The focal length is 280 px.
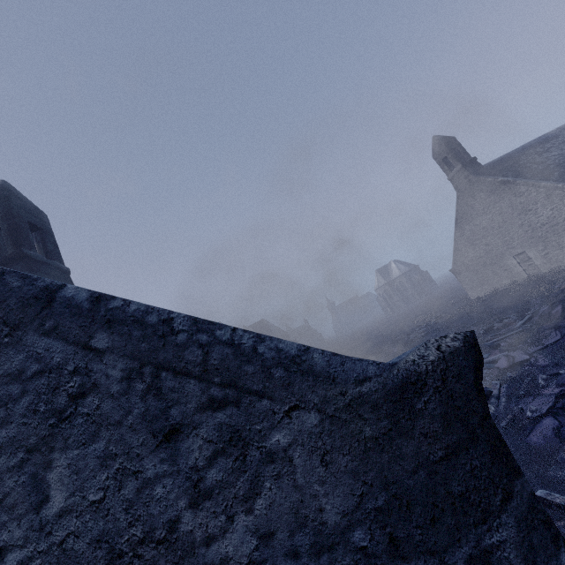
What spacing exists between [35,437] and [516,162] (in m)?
28.1

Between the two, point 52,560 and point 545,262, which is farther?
point 545,262

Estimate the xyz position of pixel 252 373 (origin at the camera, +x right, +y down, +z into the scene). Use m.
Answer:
(-0.15, 0.47, 1.46)

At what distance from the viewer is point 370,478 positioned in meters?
1.33

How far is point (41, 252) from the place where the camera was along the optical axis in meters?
9.30

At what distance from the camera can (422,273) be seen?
74312mm

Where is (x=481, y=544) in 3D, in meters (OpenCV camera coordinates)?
(0.88, 1.16, 1.25)

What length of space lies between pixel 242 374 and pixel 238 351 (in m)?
0.13

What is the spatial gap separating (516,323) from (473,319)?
21.2 feet

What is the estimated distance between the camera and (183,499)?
4.42 feet

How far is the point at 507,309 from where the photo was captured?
1605 centimetres

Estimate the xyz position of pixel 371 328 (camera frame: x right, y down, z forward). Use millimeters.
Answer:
(19599, 10239, 62406)

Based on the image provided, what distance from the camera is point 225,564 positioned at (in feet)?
4.19

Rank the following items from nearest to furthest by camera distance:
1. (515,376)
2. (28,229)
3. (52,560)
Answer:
(52,560)
(515,376)
(28,229)

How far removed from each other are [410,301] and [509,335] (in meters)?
64.2

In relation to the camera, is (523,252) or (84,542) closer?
(84,542)

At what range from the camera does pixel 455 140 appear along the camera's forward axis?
22.0 meters

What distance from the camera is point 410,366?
1.47 m

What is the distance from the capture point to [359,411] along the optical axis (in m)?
1.37

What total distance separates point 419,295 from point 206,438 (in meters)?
76.7

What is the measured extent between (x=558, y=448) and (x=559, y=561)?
4.60m

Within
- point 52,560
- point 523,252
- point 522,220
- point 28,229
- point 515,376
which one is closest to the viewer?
point 52,560
